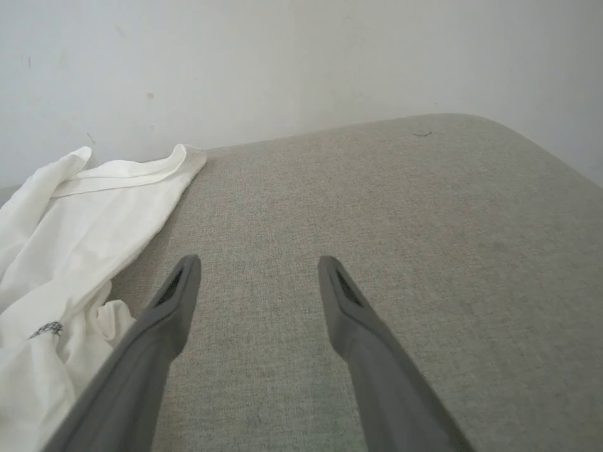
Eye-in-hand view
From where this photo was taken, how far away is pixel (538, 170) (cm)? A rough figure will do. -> 29
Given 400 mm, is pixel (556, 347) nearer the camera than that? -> Yes.
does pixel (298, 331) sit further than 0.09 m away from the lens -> Yes.
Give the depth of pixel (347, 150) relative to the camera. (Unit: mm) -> 326
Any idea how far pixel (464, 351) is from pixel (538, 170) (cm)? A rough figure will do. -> 21
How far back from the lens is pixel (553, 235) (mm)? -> 221
